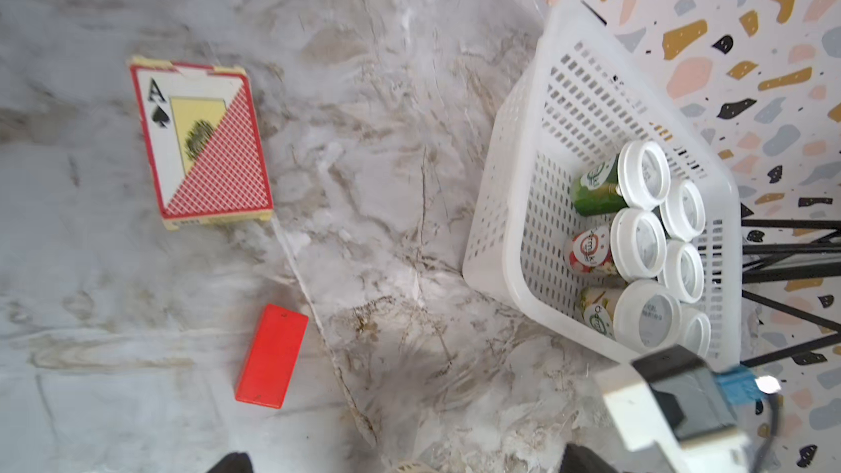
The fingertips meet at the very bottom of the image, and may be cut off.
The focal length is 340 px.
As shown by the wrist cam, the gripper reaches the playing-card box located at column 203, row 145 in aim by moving up.
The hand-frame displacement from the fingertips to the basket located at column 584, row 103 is 17.1 cm to the right, 7.8 cm up and 30.4 cm forward.
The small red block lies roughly 14.5 cm from the fingertips.
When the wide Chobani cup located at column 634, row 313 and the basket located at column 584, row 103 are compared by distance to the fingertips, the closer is the wide Chobani cup.
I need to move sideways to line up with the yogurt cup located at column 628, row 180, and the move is 21.8 cm to the right.
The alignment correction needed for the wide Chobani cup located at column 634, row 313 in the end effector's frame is 20.7 cm to the right and 8.3 cm down.
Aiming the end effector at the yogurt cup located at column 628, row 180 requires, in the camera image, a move up.
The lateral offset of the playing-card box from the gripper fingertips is 12.9 cm to the left.
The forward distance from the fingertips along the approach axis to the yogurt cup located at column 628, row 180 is 27.9 cm.
